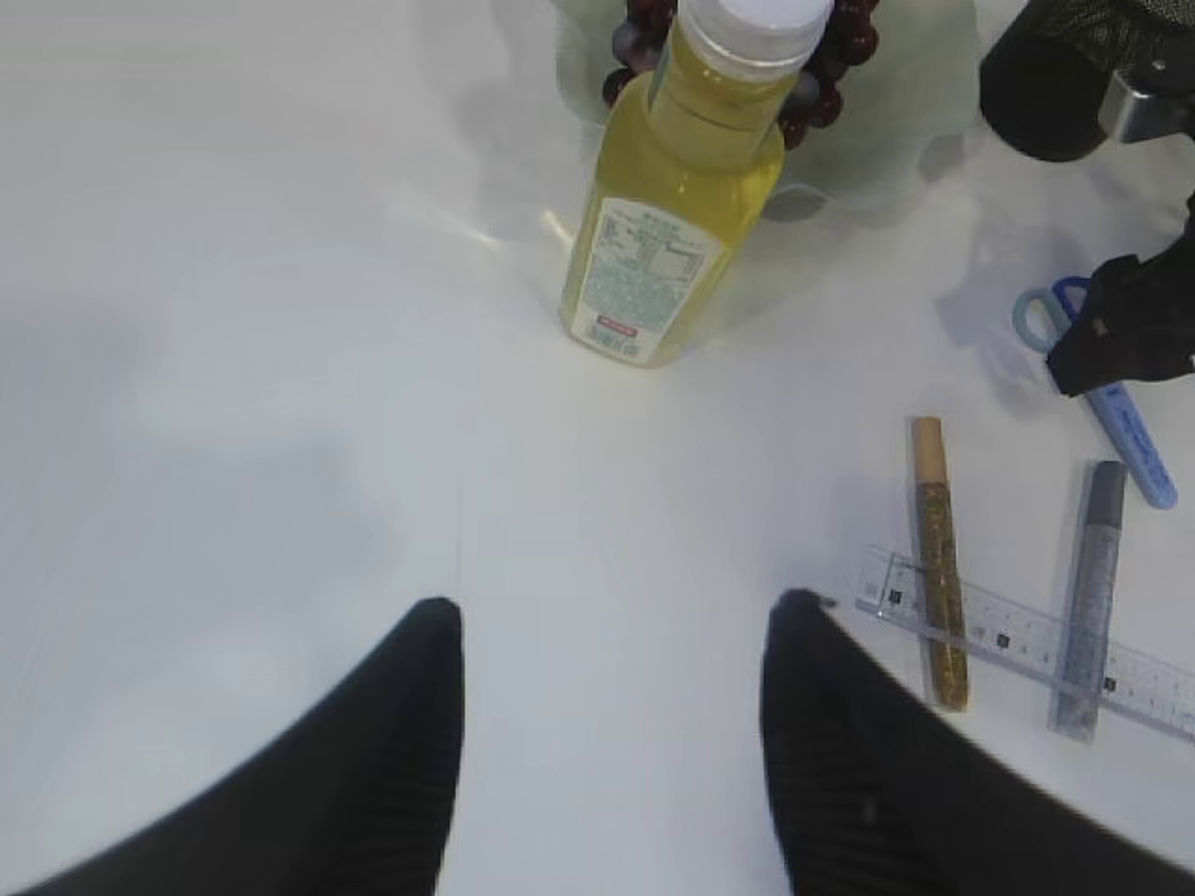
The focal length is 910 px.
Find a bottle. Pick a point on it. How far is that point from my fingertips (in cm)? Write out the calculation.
Where the fingertips would meet: pixel (616, 659), depth ≈ 12.0 cm
Bottle: pixel (691, 159), depth ≈ 29.3 cm
Ahead = object depth - fingertip depth = 29.3 - 12.0 = 17.3 cm
Right of the fingertips ≈ 2.7 cm
Down from the fingertips ≈ -11.4 cm
Straight-line distance = √(ahead² + right² + down²) = √(17.3² + 2.7² + (-11.4)²) = 20.9 cm
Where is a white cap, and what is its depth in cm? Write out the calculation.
Pixel: (749, 38)
Edge pixels: (689, 41), (818, 41)
Size in pixels = 818 - 689 = 129 px
True size ≈ 3.5 cm
Depth = focal length × true size / size in pixels = 910 × 3.5 / 129 = 24.7 cm
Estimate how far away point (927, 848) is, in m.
0.067
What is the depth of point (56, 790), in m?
0.335
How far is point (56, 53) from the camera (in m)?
0.433
